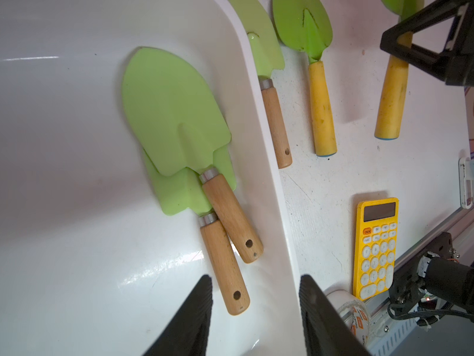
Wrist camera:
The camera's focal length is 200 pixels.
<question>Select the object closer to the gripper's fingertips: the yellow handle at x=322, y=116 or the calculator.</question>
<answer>the yellow handle</answer>
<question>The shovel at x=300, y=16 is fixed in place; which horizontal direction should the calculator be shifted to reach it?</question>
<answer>left</answer>
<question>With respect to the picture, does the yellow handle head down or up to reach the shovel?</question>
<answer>up</answer>
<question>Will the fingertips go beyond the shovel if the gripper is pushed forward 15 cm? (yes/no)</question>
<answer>no</answer>
